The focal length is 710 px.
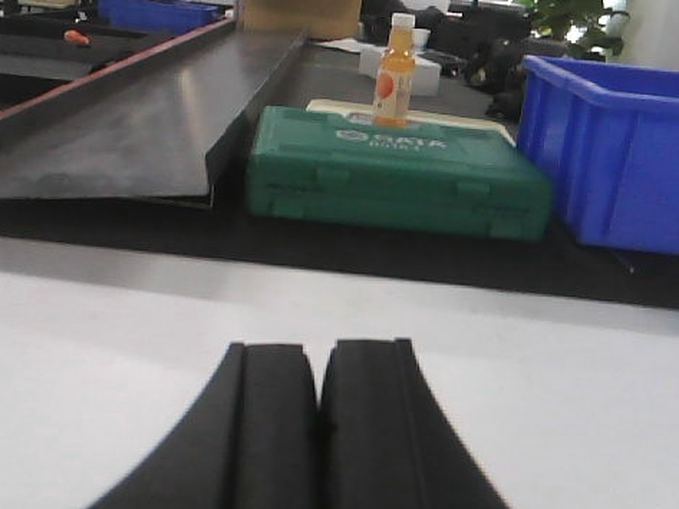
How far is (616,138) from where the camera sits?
766mm

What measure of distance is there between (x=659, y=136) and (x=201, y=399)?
0.76 meters

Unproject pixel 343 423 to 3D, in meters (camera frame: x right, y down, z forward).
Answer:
(0.001, 0.022, 0.093)

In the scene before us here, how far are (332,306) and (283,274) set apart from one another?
0.08m

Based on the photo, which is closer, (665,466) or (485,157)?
(665,466)

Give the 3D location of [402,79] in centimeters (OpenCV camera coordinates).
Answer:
(10.8, -29.8, 119.4)

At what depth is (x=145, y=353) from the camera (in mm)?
571

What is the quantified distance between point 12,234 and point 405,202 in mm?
421

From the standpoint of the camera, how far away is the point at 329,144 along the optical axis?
2.696 ft

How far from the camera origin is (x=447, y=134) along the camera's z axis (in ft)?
3.07

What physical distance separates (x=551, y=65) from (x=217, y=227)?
0.57 metres

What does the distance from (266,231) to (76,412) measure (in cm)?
32.5

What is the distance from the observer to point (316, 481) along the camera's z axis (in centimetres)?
8.5

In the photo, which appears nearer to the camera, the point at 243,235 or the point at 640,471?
the point at 640,471

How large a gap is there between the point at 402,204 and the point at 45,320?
0.38 meters

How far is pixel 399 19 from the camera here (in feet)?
3.85

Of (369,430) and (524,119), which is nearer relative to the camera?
(369,430)

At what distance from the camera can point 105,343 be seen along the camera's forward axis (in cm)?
57.7

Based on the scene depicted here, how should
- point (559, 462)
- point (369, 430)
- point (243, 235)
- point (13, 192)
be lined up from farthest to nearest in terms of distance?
1. point (243, 235)
2. point (13, 192)
3. point (559, 462)
4. point (369, 430)

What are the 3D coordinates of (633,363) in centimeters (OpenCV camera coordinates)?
(26.4, 9.7, 65.8)

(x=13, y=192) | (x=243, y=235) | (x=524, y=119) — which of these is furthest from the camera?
(x=524, y=119)

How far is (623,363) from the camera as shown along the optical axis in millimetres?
656

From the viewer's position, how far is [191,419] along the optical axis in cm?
9.7
